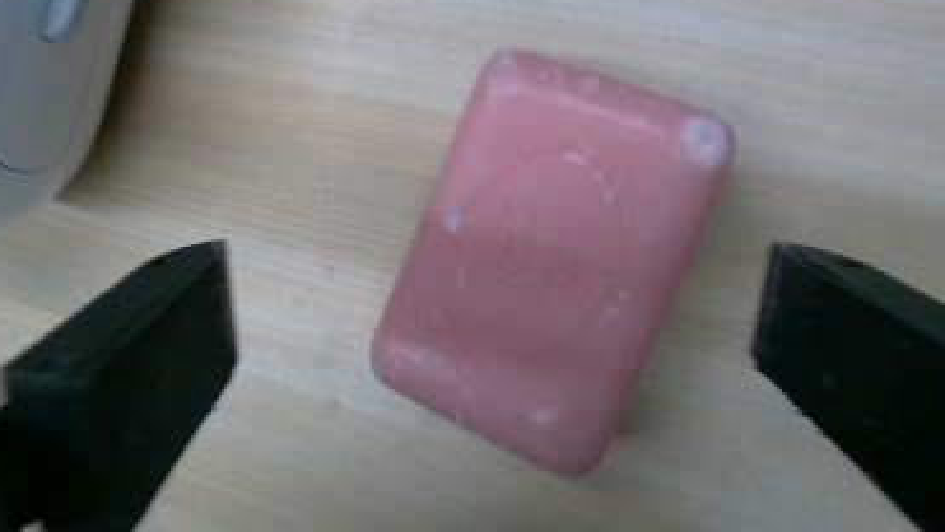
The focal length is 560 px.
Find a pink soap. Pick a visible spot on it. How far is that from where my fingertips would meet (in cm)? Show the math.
Where the fingertips would meet: at (488, 258), depth ≈ 11.2 cm
Pink soap: at (551, 263), depth ≈ 10.6 cm
Forward = object depth - fingertip depth = 10.6 - 11.2 = -0.6 cm
Right of the fingertips ≈ 1.2 cm
Down from the fingertips ≈ 0.1 cm
Total distance = sqrt(forward^2 + right^2 + down^2) = sqrt((-0.6)^2 + 1.2^2 + 0.1^2) = 1.3 cm
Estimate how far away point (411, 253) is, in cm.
11.5
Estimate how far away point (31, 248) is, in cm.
17.6
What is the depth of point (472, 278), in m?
0.110
